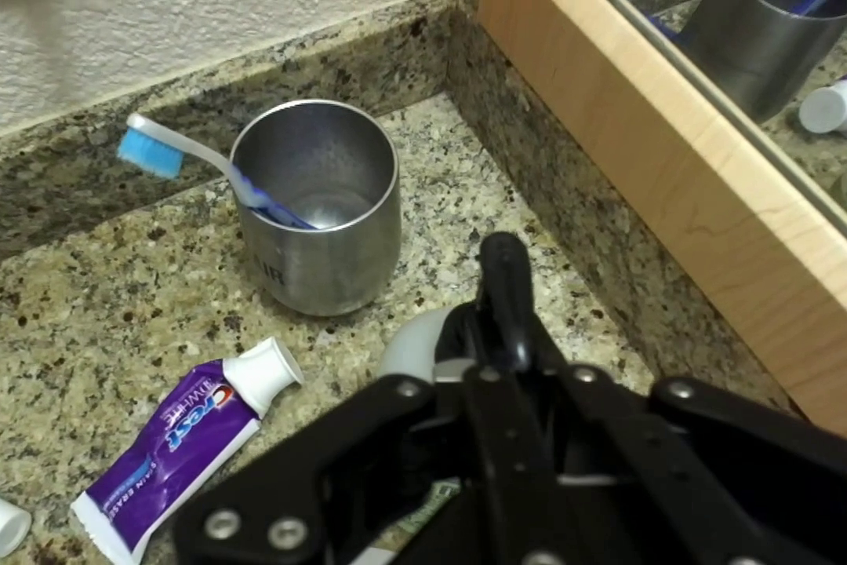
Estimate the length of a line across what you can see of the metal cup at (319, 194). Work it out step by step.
Actual size: about 11.3 cm
Edge pixels: (305, 100), (337, 314)
Apparent size = sqrt((337 - 305)^2 + (314 - 100)^2) = 216 px
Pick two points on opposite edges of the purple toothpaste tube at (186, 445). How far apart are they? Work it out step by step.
Actual size: about 4.2 cm
Edge pixels: (152, 415), (215, 470)
Apparent size = sqrt((215 - 152)^2 + (470 - 415)^2) = 84 px
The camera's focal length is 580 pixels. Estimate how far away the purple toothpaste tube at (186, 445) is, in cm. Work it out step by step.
Distance = focal length * actual size / apparent size = 580 * 4.2 / 84 = 29.0 cm
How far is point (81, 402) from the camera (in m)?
0.322
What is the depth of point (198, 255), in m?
0.365
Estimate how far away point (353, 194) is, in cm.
33.4
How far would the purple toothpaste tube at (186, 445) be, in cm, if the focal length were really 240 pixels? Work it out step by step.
Distance = focal length * actual size / apparent size = 240 * 4.2 / 84 = 12.0 cm
